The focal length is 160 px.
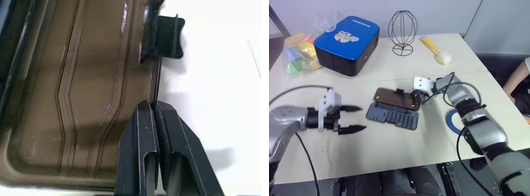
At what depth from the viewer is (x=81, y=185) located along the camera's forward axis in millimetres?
89

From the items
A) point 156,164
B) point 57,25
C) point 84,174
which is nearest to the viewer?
point 156,164

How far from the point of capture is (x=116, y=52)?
114 mm

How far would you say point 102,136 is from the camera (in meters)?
0.097

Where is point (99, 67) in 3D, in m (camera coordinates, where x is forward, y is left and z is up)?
(0.110, 0.019, 0.021)

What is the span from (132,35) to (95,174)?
3.81 inches

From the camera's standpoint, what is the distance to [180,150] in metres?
0.060

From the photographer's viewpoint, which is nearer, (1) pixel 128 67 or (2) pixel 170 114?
(2) pixel 170 114

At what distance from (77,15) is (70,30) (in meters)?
0.015

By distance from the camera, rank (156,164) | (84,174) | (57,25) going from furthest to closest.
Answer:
(57,25) → (84,174) → (156,164)

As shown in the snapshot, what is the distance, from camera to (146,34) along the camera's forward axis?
4.22 inches

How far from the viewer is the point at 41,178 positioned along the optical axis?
3.47 inches

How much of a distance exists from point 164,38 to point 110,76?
44 millimetres

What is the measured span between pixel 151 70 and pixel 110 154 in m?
0.062

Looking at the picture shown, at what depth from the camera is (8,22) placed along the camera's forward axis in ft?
0.325

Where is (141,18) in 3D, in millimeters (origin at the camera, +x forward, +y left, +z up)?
(124, -10, 62)

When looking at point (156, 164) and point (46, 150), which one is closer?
point (156, 164)

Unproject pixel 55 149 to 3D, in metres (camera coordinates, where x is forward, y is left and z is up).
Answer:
(0.094, 0.043, -0.030)

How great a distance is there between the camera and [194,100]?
13.6cm

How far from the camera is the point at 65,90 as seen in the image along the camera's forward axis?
10.3cm

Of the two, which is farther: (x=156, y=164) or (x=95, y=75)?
(x=95, y=75)

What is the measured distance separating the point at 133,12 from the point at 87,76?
0.063 meters
